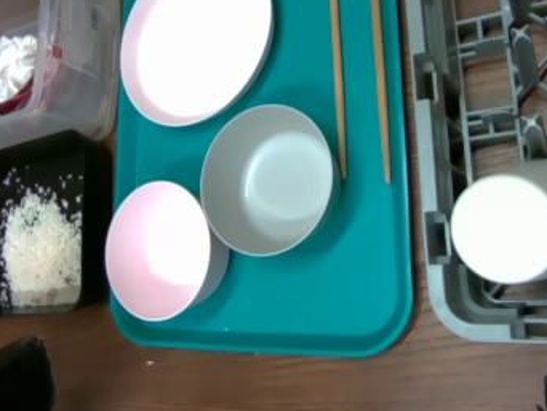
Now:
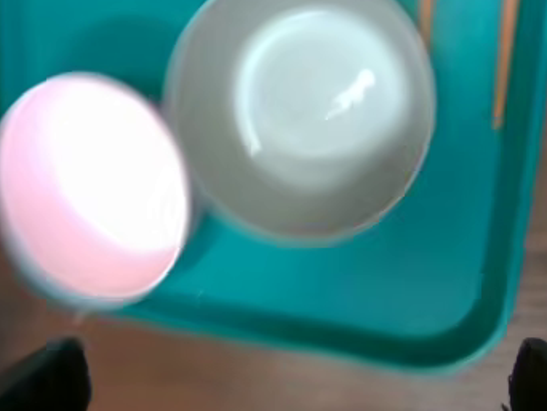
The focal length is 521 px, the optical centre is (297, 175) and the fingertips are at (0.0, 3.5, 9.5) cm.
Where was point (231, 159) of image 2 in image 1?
[240, 224]
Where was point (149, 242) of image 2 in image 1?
[187, 280]
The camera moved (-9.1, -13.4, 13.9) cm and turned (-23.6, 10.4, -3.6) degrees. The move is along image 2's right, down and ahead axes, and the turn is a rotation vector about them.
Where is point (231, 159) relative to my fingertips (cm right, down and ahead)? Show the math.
Match in image 1: (240, 224)
Lens distortion: small
With the camera's turn undone = (240, 224) rotated by (23.6, -10.4, 3.6) degrees = (138, -7)
Shift in y = -7 - 159 = -166 px
Pixels from centre = -7 - 175 = -182 px
Depth = (focal length * move down - pixels from centre * move ahead) / shift = (521 * (-13.4) - (-182) * 13.9) / (-166) = (-6981.4 - (-2529.8)) / (-166) = -4451.6 / (-166) = 26.8 cm
Right of the camera = (x - centre x) * depth / focal length = (231 - 297) * 26.8 / 521 = -3.4 cm
Down from the camera = (y - centre y) * depth / focal length = (159 - 175) * 26.8 / 521 = -0.8 cm
Offset = (right, down, depth) - fingertips = (-3.4, -0.8, 26.8) - (0.0, 3.5, 9.5) = (-3.4, -4.3, 17.3) cm
Would closing now pinch that exact spot? no
